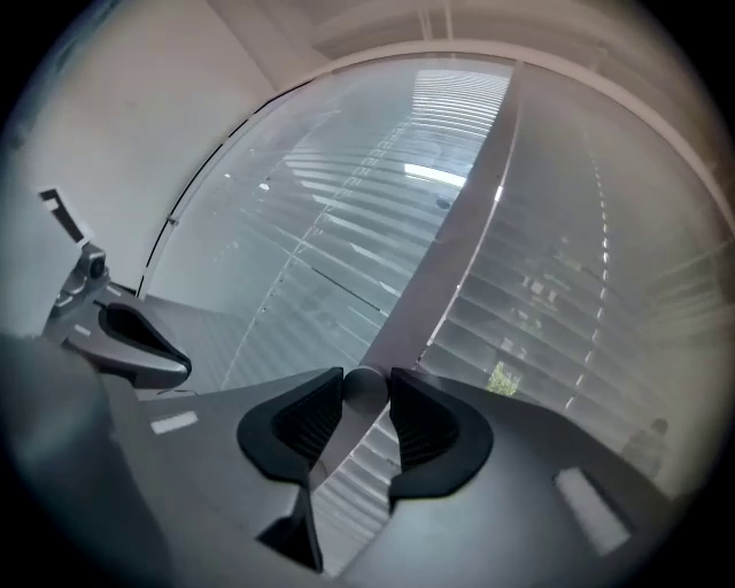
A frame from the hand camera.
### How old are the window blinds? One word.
Unknown

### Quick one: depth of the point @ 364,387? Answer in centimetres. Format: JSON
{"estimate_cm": 10}

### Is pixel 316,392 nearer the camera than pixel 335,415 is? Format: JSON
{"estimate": true}

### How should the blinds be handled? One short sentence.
Handle the slats gently so they don't bend.

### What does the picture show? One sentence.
A fisheye view past a grey and black gripper towards a window with horizontal blinds and pale walls around it.

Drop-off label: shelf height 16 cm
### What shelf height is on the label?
16 cm

